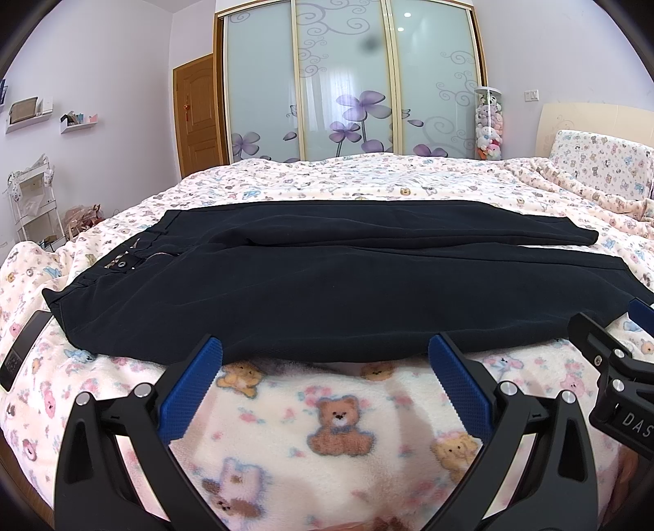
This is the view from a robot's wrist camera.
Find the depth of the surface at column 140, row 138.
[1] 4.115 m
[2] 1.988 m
[2]
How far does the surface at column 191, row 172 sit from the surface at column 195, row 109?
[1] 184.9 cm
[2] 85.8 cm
[2]
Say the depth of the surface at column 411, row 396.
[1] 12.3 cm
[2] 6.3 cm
[1]
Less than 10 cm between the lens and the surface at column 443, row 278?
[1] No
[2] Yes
[1]
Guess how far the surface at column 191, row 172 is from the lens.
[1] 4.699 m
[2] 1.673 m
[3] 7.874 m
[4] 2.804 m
[4]
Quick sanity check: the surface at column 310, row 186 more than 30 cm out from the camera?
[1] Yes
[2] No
[1]
